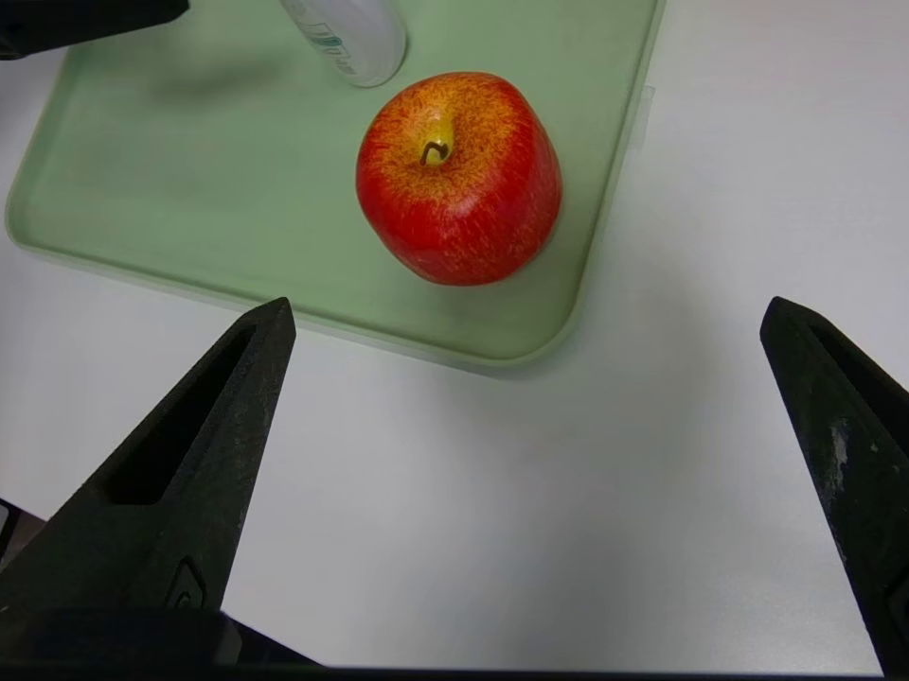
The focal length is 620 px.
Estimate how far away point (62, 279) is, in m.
0.375
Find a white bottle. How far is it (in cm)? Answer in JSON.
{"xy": [351, 29], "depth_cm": 28.6}
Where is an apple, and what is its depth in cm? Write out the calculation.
Location: (456, 178)
Opposite edges: (400, 93), (521, 267)
Apparent size = sqrt((521 - 400)^2 + (267 - 93)^2) = 212 px
True size ≈ 7.9 cm
Distance from the camera = focal length * true size / apparent size = 620 * 7.9 / 212 = 23.1 cm
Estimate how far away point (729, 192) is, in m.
0.250
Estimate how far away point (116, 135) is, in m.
0.383
